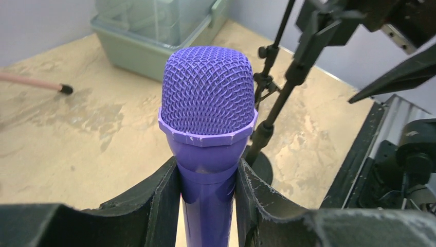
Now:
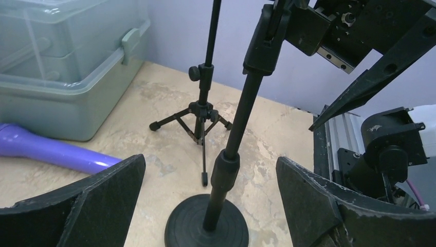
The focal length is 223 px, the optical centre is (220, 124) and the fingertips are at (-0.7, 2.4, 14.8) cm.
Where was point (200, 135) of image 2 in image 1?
[257, 100]
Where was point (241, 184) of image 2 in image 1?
[280, 146]
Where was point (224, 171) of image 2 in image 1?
[261, 135]
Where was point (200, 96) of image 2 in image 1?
[264, 70]
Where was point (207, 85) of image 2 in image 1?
[271, 62]
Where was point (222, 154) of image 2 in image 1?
[262, 123]
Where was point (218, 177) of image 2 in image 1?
[257, 138]
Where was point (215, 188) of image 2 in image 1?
[253, 143]
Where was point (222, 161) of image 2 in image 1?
[261, 128]
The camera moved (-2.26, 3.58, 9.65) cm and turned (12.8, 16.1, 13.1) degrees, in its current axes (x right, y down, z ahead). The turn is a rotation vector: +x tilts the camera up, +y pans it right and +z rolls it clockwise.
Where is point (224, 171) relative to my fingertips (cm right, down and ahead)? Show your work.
Same point in image 1: (261, 135)
Lens distortion: small
Without the rotation = (261, 135) rotated by (-12.8, -16.1, -13.1) degrees = (206, 183)
Disparity in x = 206 - 224 = -18 px
Pixels from centre = 206 - 220 = -14 px
Depth = (focal length * move right - pixels from centre * move ahead) / disparity = (223 * (-2.26) - (-14) * 9.65) / (-18) = (-503.98 - (-135.1)) / (-18) = -368.88 / (-18) = 20.5 cm
Right of the camera = (x - centre x) * depth / focal length = (224 - 220) * 20.5 / 223 = 0.4 cm
Down from the camera = (y - centre y) * depth / focal length = (171 - 124) * 20.5 / 223 = 4.3 cm
From the fingertips = (right, down, depth) - fingertips = (0.4, 4.3, 20.5) - (-0.7, 2.4, 14.8) = (1.1, 1.9, 5.7) cm
Between the fingers? no
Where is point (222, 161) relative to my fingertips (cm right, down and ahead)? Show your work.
Same point in image 1: (261, 128)
Lens distortion: small
Without the rotation = (261, 128) rotated by (-12.8, -16.1, -13.1) degrees = (204, 176)
Disparity in x = 204 - 222 = -18 px
Pixels from centre = 204 - 220 = -16 px
Depth = (focal length * move right - pixels from centre * move ahead) / disparity = (223 * (-2.26) - (-16) * 9.65) / (-18) = (-503.98 - (-154.4)) / (-18) = -349.58 / (-18) = 19.4 cm
Right of the camera = (x - centre x) * depth / focal length = (222 - 220) * 19.4 / 223 = 0.2 cm
Down from the camera = (y - centre y) * depth / focal length = (161 - 124) * 19.4 / 223 = 3.2 cm
From the fingertips = (right, down, depth) - fingertips = (0.2, 3.2, 19.4) - (-0.7, 2.4, 14.8) = (0.9, 0.8, 4.6) cm
Between the fingers? no
